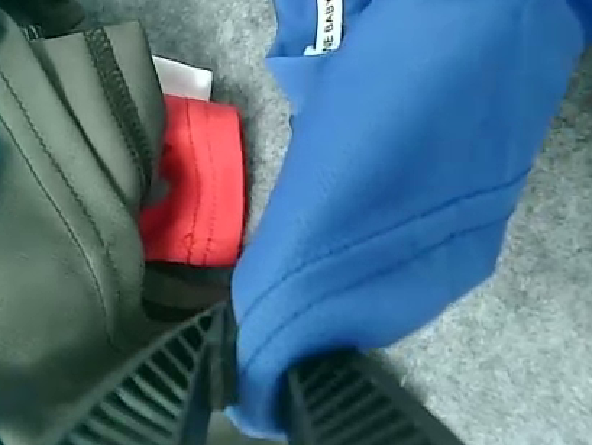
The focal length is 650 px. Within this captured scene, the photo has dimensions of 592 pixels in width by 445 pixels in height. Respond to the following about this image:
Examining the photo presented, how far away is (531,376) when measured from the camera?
0.745 feet

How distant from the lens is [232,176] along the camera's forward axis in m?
0.227

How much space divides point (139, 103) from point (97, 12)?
0.070m

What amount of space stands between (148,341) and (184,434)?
4.90 inches

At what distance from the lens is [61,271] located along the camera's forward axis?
0.184m

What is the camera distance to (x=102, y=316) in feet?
0.640

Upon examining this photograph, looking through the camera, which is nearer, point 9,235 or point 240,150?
point 9,235

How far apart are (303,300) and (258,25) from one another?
149mm

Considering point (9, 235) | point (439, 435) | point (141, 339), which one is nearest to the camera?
point (439, 435)

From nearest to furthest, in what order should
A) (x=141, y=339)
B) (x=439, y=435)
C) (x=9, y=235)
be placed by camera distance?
(x=439, y=435) → (x=9, y=235) → (x=141, y=339)

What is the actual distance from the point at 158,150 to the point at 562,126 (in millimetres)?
132

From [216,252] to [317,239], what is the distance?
13.0 centimetres

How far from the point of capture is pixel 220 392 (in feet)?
0.378

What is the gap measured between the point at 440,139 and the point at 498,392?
0.143 meters

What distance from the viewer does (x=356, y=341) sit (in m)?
0.117

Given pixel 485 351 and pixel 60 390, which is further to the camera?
pixel 485 351

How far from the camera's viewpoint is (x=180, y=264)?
9.48 inches

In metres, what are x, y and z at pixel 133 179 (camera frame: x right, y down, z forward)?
(-0.049, -0.013, 0.196)

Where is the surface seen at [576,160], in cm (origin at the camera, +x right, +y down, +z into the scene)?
(9.2, -2.0, 21.6)

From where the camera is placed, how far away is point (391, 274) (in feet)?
0.384

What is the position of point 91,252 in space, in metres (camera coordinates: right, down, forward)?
(-0.059, 0.009, 0.188)

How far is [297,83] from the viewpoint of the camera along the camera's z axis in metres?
0.221

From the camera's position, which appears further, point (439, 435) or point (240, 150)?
point (240, 150)
